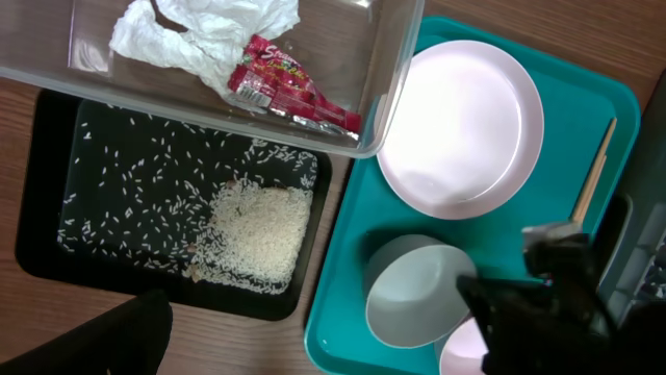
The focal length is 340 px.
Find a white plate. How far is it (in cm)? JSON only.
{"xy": [459, 155], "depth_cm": 37.6}
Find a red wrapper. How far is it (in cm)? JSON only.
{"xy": [272, 83], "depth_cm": 32.4}
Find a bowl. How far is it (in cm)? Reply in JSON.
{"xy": [417, 308], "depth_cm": 37.8}
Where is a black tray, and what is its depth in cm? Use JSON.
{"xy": [47, 261], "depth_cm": 34.5}
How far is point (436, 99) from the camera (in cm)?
36.1
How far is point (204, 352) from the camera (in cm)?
38.8
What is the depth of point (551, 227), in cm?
25.4
